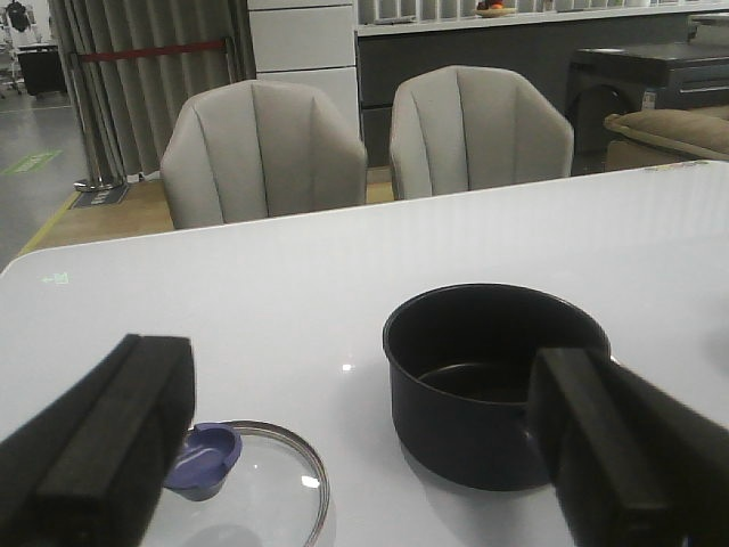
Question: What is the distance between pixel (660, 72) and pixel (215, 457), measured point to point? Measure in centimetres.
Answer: 208.0 cm

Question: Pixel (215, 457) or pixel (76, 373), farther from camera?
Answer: Pixel (76, 373)

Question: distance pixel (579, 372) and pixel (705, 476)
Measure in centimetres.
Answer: 2.8 cm

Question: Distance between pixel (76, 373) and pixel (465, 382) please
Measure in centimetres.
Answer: 39.4 cm

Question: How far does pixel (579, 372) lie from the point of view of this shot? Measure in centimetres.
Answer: 9.7 cm

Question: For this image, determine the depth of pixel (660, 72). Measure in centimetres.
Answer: 196.4 cm

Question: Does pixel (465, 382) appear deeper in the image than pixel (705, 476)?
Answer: Yes

